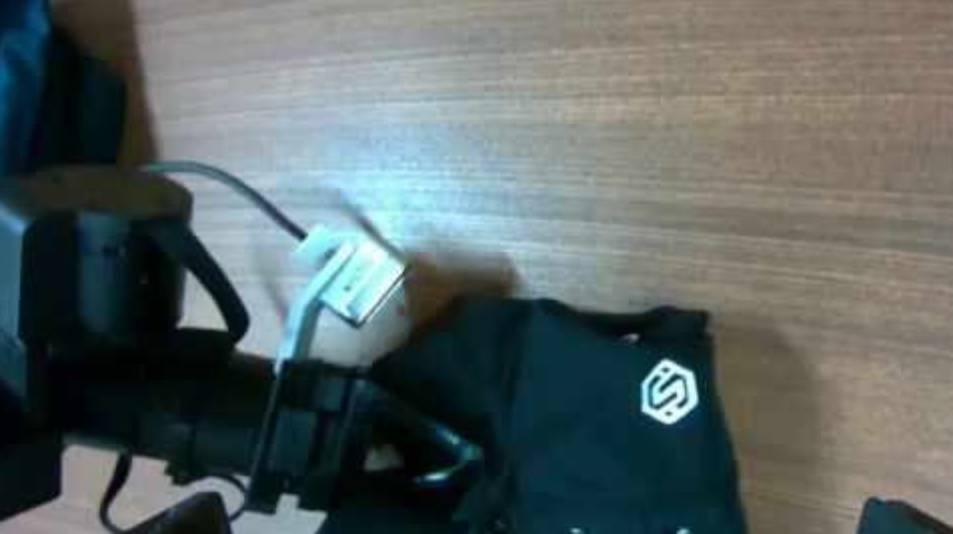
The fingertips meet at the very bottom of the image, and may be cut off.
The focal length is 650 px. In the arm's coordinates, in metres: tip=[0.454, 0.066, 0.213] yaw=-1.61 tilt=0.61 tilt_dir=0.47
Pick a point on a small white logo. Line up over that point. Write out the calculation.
Small white logo: at (669, 389)
Where the gripper would land: (702, 418)
Gap right in the image ≈ -0.012 m
Gap up in the image ≈ 0.012 m
Image right, in the arm's axes = (cos(yaw), sin(yaw)) = (cos(-1.61), sin(-1.61)) = (-0.039, -0.999)
Image up, in the arm's axes = (-sin(yaw), cos(yaw)) = (0.999, -0.039)
Move = gap right × image right + gap up × image up = -0.012 × (-0.039, -0.999) + 0.012 × (0.999, -0.039) = (0.012, 0.012) m
Target = tip + move = (0.454, 0.066) + (0.012, 0.012) = (0.466, 0.078) m
Length of the move = √(0.012² + 0.012²) = 0.017 m
Lined up before moving (within 0.02 m)? 0.017 < 0.02, so yes
